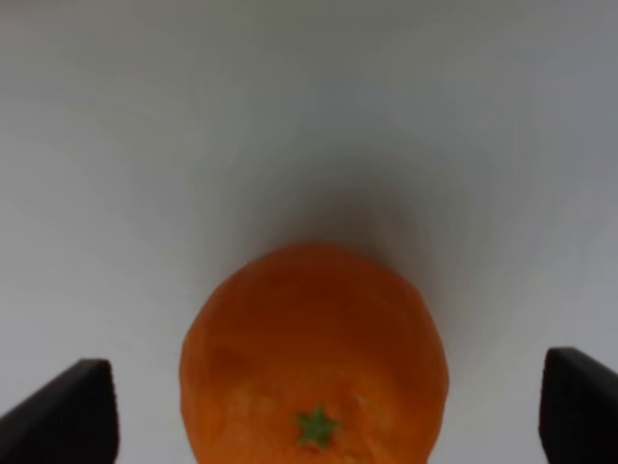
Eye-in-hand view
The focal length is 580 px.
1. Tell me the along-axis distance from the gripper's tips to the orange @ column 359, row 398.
approx. 21 mm
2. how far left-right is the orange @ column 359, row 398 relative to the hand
right by 8 mm
